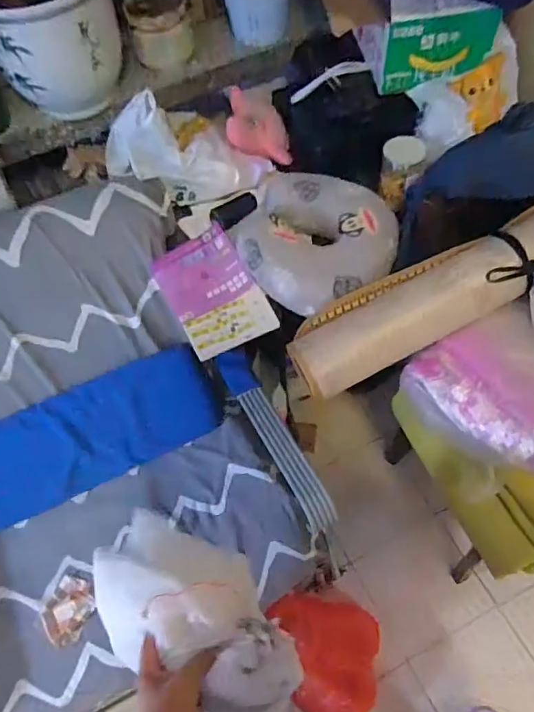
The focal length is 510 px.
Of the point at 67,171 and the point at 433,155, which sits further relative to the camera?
the point at 67,171

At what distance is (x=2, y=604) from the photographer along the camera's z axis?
1036 mm

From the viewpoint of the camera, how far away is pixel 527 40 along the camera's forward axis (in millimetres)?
1016

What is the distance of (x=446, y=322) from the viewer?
0.830 metres

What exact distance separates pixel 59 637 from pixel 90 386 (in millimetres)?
517

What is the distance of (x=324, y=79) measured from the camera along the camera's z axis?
42.54 inches

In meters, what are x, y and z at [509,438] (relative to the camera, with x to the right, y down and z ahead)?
(0.370, 0.128, 0.750)

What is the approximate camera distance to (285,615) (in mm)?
1072

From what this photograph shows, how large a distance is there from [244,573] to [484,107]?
0.882 meters

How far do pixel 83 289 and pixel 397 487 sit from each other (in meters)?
0.970

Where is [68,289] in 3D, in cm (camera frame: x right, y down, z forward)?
(-37.7, -11.7, 101.7)

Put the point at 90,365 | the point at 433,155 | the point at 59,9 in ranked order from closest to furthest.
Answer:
the point at 59,9 → the point at 433,155 → the point at 90,365

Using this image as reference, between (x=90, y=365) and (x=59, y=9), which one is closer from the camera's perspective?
(x=59, y=9)

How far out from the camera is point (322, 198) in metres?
0.972

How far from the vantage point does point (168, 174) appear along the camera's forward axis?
1056mm

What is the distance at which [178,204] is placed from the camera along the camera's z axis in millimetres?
1079

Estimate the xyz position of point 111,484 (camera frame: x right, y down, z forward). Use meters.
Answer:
(-0.373, 0.312, 1.205)

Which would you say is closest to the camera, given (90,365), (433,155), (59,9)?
(59,9)

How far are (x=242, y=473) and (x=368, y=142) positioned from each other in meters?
0.730

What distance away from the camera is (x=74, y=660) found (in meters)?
0.956

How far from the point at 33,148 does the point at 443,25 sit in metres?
0.773

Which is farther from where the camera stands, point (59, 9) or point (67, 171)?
point (67, 171)

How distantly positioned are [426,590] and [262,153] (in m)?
1.149
